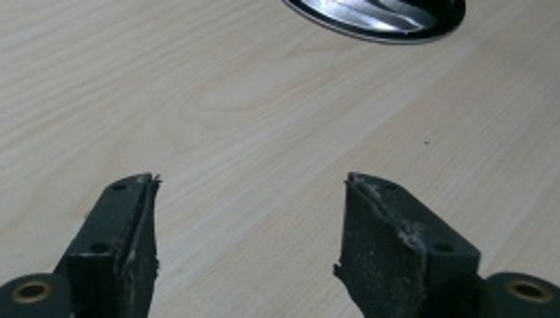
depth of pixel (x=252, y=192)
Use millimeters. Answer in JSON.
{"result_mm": 217}
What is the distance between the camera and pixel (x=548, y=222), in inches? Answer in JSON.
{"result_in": 9.8}
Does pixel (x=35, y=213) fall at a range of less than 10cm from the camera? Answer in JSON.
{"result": false}
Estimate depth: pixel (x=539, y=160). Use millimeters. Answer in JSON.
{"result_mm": 278}
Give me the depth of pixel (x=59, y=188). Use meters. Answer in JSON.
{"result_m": 0.193}
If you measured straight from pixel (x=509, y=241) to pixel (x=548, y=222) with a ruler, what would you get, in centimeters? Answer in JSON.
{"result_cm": 2.9}
